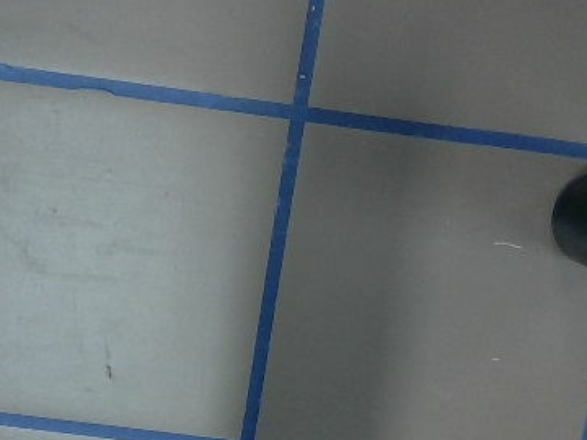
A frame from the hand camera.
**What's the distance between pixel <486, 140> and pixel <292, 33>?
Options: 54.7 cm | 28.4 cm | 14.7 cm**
14.7 cm

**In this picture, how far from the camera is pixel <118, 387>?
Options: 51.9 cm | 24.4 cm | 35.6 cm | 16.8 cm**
51.9 cm

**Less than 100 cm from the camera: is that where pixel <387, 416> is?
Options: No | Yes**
Yes

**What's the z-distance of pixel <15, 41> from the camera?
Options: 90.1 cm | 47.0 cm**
47.0 cm

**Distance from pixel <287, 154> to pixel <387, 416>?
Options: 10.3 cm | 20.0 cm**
20.0 cm

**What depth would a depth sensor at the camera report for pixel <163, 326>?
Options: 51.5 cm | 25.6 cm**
51.5 cm

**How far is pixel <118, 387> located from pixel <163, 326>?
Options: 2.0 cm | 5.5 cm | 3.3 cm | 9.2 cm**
5.5 cm

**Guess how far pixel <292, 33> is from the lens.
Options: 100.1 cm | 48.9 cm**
48.9 cm

